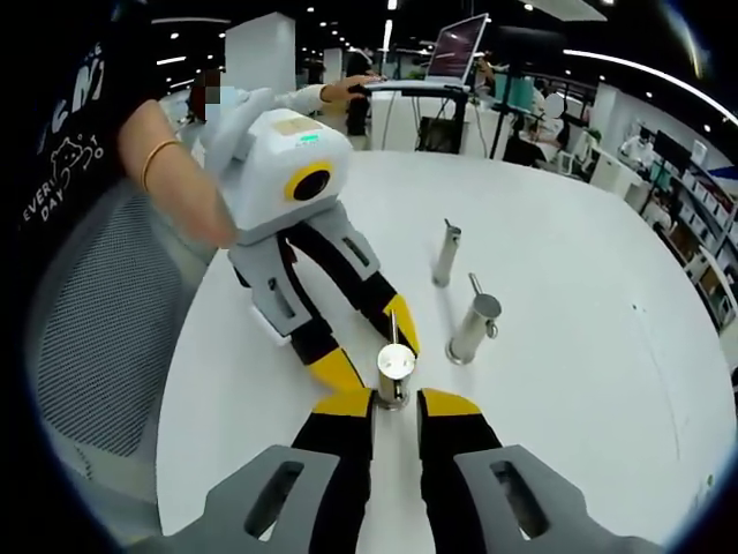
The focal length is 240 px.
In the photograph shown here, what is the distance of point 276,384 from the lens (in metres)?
0.164

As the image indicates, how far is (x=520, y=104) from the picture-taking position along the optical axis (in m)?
1.150

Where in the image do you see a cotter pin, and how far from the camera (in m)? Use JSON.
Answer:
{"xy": [393, 328], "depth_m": 0.159}

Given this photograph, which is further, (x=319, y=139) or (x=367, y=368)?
(x=367, y=368)

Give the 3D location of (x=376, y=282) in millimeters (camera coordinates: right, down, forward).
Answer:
(-6, 0, 171)

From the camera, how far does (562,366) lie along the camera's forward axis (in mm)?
174

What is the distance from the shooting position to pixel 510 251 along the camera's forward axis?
0.282 m

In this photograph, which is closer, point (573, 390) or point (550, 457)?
point (550, 457)

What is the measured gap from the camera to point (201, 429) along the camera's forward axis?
4.98 inches

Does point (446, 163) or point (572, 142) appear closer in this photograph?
point (446, 163)

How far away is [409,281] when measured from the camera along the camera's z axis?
241 millimetres

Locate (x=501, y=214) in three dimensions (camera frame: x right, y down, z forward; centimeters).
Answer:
(18.3, -10.7, 34.3)

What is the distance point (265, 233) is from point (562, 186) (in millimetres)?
688

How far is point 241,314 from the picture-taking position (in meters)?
0.206

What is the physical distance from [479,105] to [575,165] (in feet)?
3.598

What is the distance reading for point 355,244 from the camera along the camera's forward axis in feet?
0.560

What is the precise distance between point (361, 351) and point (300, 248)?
0.303 feet

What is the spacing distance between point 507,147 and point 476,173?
6.114ft
